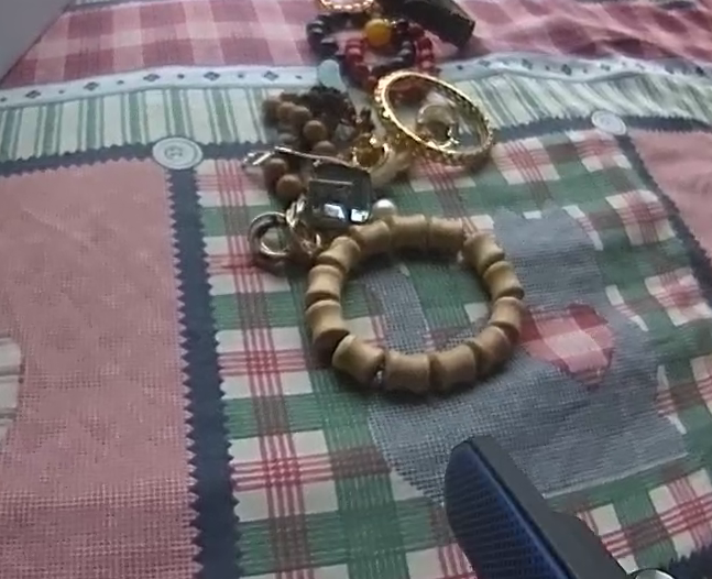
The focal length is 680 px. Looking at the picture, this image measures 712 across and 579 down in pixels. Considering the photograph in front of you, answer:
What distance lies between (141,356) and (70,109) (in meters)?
0.16

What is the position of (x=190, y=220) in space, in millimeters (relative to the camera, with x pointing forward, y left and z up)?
(287, 71, 30)

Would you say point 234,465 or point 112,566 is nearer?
point 112,566

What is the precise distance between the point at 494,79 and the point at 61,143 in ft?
0.82

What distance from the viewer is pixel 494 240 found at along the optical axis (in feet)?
1.00

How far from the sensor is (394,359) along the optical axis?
9.54 inches

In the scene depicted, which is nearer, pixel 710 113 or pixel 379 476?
pixel 379 476

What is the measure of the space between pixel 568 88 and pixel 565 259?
15.0 cm

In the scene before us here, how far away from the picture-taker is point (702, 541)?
0.721 feet

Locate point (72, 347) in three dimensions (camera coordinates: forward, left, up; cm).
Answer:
(23.5, 10.4, -2.2)

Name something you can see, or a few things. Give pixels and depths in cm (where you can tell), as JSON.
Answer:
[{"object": "patchwork plaid cloth", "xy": [52, 288], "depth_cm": 24.9}, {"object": "wooden bead bracelet", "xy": [416, 306]}]

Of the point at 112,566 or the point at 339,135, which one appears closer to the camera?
the point at 112,566

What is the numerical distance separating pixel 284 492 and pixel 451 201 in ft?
0.54

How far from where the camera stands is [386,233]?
0.29m

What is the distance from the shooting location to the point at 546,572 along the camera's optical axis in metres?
0.09

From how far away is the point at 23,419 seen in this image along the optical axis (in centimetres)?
21.0

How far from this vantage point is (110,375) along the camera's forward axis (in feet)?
0.75

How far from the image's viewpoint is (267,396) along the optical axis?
9.35 inches
